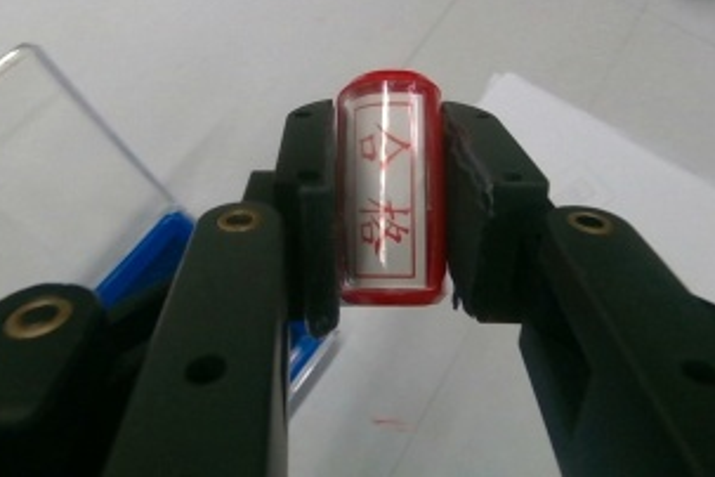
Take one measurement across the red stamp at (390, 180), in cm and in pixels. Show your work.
Real size ≈ 4.8 cm
Edges: (390, 72), (390, 305)
Size in pixels = 305 - 72 = 233 px
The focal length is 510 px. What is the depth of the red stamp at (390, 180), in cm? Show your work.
Depth = focal length × real size / size in pixels = 510 × 4.8 / 233 = 10.5 cm
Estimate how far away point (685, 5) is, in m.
0.29
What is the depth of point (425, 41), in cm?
27.3
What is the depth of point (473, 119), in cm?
10.7
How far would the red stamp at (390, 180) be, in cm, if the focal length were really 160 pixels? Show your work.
Depth = focal length × real size / size in pixels = 160 × 4.8 / 233 = 3.3 cm
